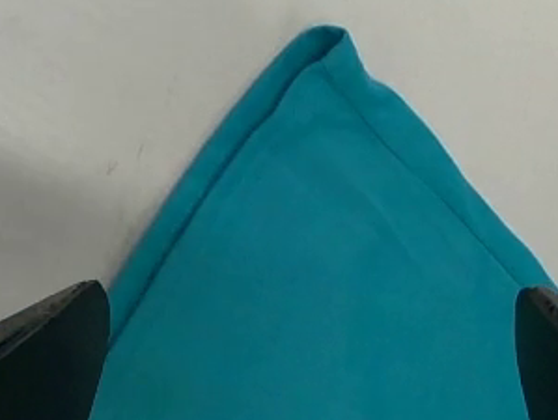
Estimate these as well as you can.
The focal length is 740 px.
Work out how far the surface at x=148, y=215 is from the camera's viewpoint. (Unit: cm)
25.8 centimeters.
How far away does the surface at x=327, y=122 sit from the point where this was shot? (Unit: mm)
291 millimeters.
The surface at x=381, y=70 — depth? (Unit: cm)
30.5 centimeters.
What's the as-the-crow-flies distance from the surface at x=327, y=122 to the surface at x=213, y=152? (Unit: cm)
5.1 centimeters.
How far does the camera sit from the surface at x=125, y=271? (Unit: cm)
25.4 centimeters.
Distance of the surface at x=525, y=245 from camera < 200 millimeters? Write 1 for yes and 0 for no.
0
